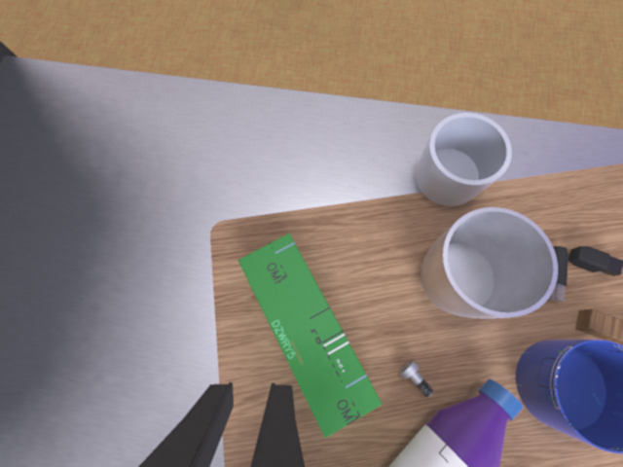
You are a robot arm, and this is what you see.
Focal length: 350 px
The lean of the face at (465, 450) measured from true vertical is 76 deg.
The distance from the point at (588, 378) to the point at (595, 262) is 10.4cm.
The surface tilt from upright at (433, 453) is 46 deg.
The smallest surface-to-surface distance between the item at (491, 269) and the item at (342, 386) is 8.4cm.
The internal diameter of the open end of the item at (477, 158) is 6.3cm.
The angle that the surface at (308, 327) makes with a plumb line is 90 deg.
